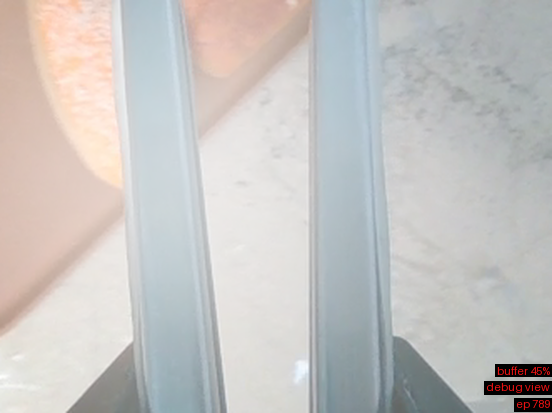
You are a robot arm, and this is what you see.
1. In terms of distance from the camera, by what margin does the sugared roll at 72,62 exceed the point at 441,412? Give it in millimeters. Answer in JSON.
{"answer_mm": 195}
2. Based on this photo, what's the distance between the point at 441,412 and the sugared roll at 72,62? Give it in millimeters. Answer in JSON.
{"answer_mm": 235}
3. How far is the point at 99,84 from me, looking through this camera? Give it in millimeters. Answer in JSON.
{"answer_mm": 269}
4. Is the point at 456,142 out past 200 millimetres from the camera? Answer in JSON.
{"answer": true}
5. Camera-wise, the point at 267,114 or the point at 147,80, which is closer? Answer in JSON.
{"answer": "point at 147,80"}
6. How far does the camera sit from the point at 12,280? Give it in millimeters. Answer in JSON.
{"answer_mm": 306}
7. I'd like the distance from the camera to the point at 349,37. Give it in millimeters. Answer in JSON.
{"answer_mm": 87}
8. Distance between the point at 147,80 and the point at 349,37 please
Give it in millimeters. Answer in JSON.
{"answer_mm": 28}
